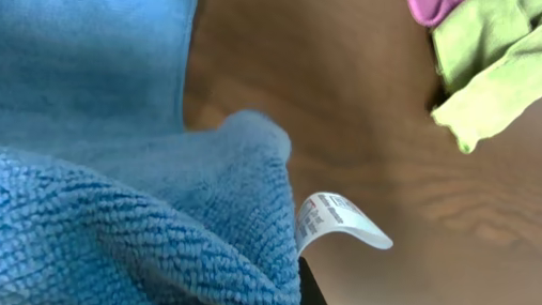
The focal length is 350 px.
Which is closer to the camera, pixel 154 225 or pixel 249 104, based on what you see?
pixel 154 225

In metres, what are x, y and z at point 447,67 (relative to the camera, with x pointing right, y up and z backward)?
(0.178, 0.085, -0.344)

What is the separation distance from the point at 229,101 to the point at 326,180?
0.340 feet

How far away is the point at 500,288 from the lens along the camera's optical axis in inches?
17.46

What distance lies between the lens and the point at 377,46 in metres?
0.31

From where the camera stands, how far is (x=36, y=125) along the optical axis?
0.17m

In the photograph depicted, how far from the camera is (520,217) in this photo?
1.534 ft

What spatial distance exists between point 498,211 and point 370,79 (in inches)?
11.00

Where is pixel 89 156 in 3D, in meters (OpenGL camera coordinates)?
(-0.089, -0.002, -0.172)

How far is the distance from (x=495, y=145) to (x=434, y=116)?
15.5 cm

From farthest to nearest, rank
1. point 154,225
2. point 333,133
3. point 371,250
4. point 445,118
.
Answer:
point 445,118 > point 371,250 > point 333,133 > point 154,225

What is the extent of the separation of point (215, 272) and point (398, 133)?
0.961 ft

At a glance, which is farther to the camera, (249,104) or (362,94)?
(362,94)

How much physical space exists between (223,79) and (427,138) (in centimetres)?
22.7

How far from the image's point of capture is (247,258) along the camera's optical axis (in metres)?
0.08

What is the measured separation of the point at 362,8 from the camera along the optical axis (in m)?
0.30

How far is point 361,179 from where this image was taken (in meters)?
0.30

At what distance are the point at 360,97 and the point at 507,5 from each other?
0.557 feet

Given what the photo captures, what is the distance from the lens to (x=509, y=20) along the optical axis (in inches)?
12.62

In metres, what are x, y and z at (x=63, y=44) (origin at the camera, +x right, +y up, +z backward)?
(-0.104, 0.054, -0.176)

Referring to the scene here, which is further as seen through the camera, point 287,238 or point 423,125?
point 423,125

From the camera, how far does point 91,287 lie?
0.08 m

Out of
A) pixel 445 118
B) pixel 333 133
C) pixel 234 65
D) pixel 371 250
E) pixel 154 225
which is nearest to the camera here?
pixel 154 225
